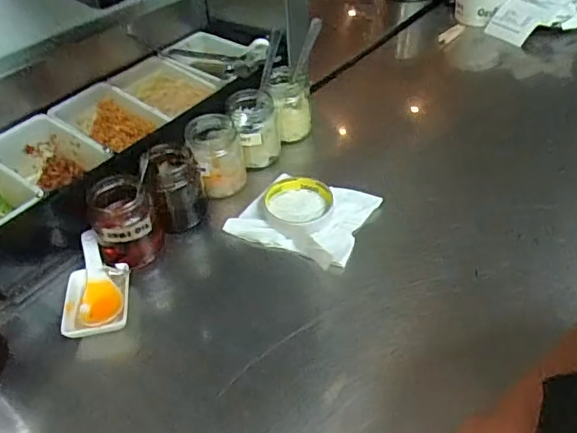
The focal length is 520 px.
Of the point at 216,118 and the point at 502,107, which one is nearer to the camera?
the point at 216,118

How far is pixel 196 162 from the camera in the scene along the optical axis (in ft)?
1.95

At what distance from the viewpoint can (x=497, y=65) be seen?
36.40 inches

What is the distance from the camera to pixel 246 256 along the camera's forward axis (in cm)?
58.4

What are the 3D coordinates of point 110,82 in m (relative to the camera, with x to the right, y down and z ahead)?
(-0.229, -0.171, 0.665)

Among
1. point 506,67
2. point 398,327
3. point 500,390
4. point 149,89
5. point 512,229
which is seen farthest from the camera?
point 506,67

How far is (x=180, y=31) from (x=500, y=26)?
0.56 m

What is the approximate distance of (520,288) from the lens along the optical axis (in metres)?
0.50

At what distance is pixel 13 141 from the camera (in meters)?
0.60

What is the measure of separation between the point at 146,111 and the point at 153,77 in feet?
0.33

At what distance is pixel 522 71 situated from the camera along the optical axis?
3.086 ft

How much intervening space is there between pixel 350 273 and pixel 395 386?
0.439 feet

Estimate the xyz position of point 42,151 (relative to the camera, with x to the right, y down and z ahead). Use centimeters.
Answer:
(-30.2, -8.0, 63.7)

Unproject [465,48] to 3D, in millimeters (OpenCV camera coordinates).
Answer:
(314, -299, 920)

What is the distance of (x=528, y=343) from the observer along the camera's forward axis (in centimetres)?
44.8

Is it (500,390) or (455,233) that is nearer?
(500,390)

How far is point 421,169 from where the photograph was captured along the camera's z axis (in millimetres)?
1137

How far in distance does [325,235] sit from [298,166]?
0.14 metres

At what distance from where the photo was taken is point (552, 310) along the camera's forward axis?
475mm

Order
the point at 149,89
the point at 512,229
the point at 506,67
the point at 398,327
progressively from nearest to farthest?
the point at 398,327 → the point at 512,229 → the point at 149,89 → the point at 506,67

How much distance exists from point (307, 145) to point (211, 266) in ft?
0.72

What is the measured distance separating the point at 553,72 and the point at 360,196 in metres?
0.58
